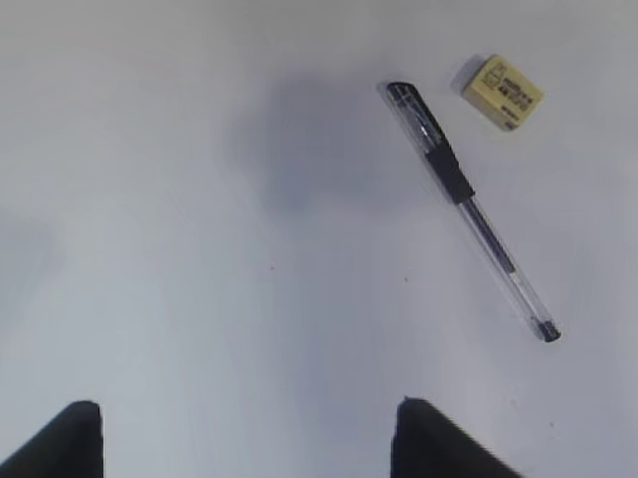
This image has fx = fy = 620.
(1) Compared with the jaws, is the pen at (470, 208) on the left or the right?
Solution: right
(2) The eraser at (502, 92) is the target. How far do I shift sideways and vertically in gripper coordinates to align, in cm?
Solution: 12.6 cm right, 5.0 cm up
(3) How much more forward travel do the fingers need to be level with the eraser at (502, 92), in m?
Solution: about 0.218 m
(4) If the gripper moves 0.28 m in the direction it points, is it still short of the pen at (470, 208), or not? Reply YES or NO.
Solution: NO
